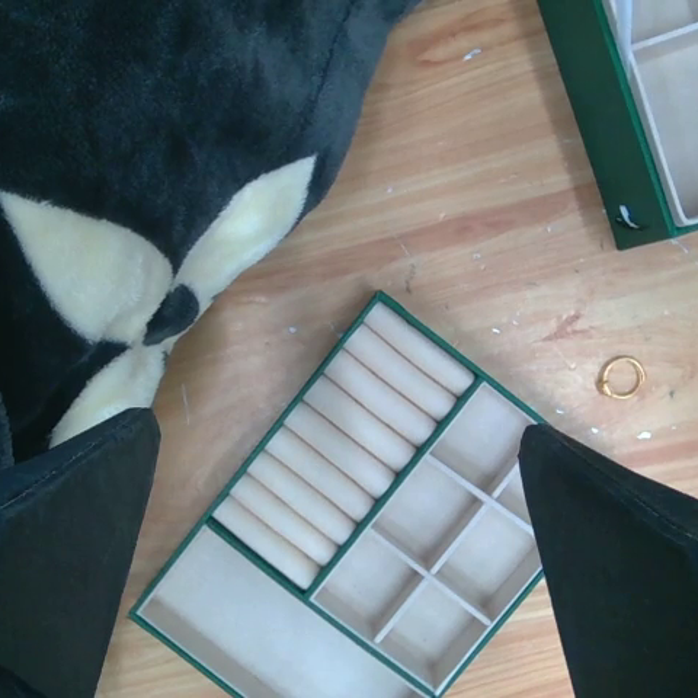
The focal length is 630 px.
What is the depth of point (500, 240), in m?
0.328
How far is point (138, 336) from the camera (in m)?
0.243
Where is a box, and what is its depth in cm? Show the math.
Pixel: (352, 570)
Opposite edges: (253, 452), (491, 637)
Span in the image = sqrt((491 - 253)^2 + (637 - 452)^2) = 301 px
Real span ≈ 15.4 cm
Depth = focal length * real span / span in the image = 630 * 15.4 / 301 = 32.2 cm
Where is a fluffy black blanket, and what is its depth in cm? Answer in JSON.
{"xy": [13, 170], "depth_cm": 17.3}
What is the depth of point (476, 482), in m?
0.329
